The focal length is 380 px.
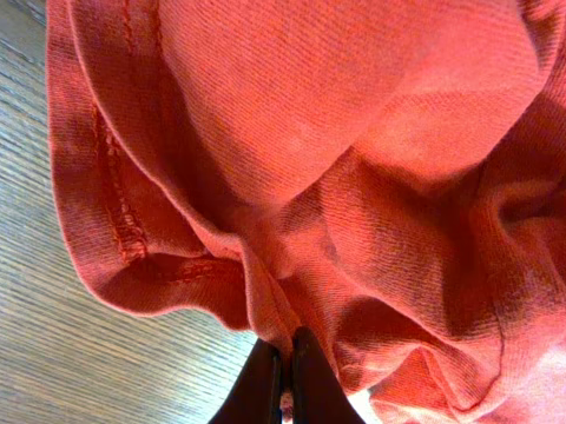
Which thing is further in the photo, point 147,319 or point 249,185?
point 147,319

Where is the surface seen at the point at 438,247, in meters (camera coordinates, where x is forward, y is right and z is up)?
(0.099, 0.041, -0.009)

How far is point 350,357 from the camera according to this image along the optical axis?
0.383ft

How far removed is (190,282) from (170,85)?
0.167 feet

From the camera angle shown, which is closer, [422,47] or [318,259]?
[422,47]

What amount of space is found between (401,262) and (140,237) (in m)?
0.067

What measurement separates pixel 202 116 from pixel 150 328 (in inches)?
2.79

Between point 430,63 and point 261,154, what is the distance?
0.041 meters

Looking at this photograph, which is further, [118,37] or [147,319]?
[147,319]

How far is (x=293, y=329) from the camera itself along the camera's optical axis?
9.2cm

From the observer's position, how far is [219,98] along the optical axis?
0.083m

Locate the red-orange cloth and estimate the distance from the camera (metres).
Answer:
(302, 271), 0.107 metres

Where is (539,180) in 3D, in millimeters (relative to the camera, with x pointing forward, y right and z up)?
(99, 68, 8)

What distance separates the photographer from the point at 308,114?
0.081 meters

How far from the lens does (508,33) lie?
0.258ft

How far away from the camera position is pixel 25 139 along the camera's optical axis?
0.094 metres

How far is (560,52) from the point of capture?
0.284 feet

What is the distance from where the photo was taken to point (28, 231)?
10.4 cm
